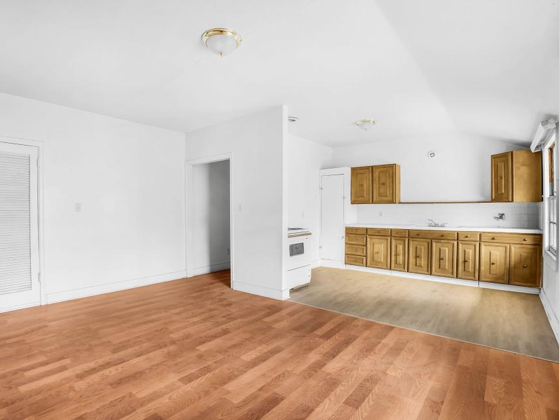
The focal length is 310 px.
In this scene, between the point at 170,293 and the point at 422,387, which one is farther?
the point at 170,293

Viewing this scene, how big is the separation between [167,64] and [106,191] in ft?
8.01

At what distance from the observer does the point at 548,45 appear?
2180mm

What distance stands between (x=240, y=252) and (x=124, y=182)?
7.00 feet

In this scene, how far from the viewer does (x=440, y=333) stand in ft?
10.2

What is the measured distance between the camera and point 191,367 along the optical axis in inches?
94.2

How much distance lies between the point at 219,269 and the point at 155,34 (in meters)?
4.56

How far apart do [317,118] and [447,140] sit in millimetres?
2691

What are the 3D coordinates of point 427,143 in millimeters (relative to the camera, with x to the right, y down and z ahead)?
(2835, -1277, 5941)

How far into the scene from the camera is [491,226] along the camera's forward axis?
17.4 feet

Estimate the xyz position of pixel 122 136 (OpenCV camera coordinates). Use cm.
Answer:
(-246, -116, 472)

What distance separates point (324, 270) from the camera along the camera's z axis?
6192 mm

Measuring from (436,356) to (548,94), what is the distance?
2.61 meters

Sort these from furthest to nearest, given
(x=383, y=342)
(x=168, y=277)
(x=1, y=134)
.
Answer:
(x=168, y=277), (x=1, y=134), (x=383, y=342)

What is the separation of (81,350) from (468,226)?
587 cm

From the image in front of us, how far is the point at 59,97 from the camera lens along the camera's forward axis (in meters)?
3.78

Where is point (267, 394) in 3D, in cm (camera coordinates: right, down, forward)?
(-9, 124, 206)

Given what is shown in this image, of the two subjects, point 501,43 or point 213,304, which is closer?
point 501,43

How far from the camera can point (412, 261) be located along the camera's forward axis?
217 inches

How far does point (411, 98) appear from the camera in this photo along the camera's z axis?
12.7ft

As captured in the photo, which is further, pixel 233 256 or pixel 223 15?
pixel 233 256

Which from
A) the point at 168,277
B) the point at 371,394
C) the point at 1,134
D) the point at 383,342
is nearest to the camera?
the point at 371,394

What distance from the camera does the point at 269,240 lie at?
434cm
